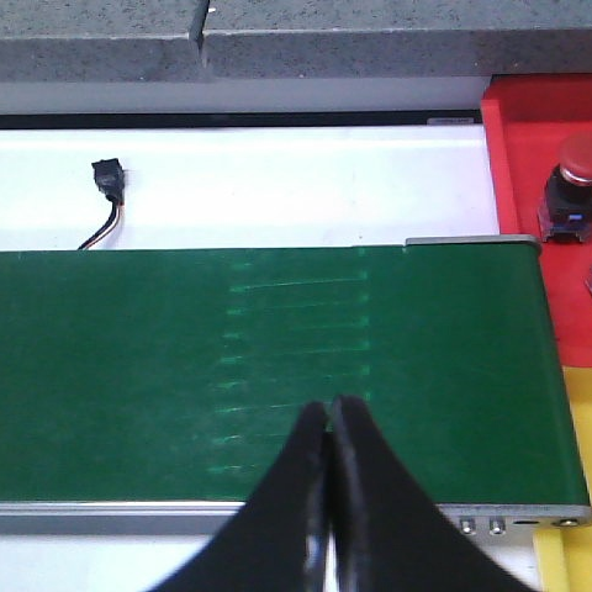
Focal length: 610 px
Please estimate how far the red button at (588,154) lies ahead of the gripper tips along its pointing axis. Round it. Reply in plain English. Close to 0.28 m.
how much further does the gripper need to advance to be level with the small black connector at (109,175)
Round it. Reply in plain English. That'd be 0.38 m.
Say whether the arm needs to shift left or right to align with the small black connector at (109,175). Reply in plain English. Left, no doubt.
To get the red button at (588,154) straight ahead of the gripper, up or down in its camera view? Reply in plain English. Move the hand up.
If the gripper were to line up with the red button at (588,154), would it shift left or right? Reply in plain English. Looks like right.
